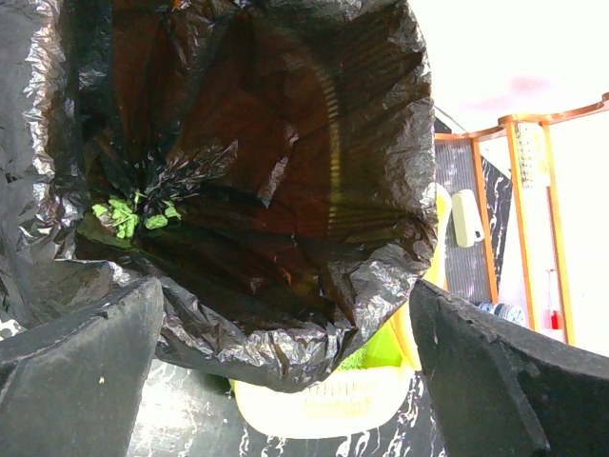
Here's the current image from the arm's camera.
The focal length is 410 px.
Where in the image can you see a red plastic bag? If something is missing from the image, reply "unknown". unknown
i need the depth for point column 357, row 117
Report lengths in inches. Relative to the camera, point column 357, row 117 sits at a depth of 13.5in.
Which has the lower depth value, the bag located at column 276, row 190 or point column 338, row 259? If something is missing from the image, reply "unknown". When the bag located at column 276, row 190 and point column 338, row 259 are compared by distance to the camera, the closer is point column 338, row 259.
